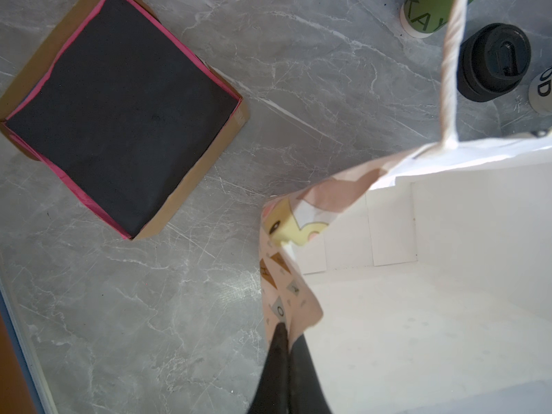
If I'm looking through this camera, how far away is the black paper napkin seen at (120, 115)?
28.7 centimeters
How far does the black paper napkin seen at (120, 115) sit from point (36, 311)?
28.4 centimeters
From the camera's point of view, is point (36, 311) more than 60 centimeters away? (yes/no)
no
What's the z-distance of point (488, 27) from the camera?
29.3 centimeters
Point (31, 350) is less than 20 centimeters from camera, true? (yes/no)
no
the depth at point (18, 151)?
33.2 centimeters
What's the as-the-crow-flies distance from point (380, 38) to point (31, 350)?
64.0 centimeters
